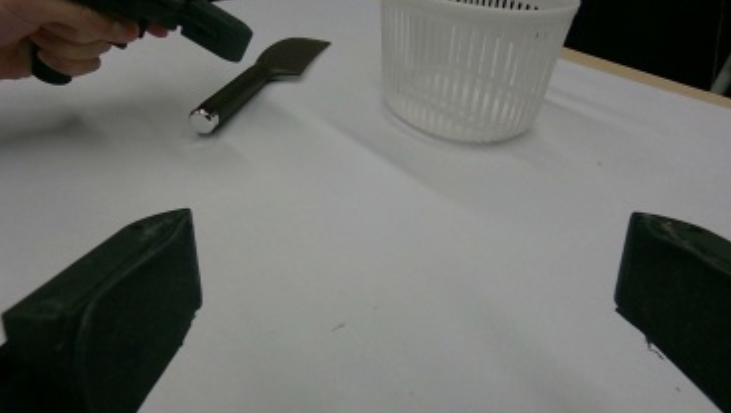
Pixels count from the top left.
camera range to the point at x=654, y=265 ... 76 millimetres.
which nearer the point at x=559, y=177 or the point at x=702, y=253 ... The point at x=702, y=253.
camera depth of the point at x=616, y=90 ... 388 millimetres.
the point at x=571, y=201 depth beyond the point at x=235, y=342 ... 77 millimetres.
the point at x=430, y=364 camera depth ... 178 millimetres.
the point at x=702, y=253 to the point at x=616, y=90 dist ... 382 millimetres.
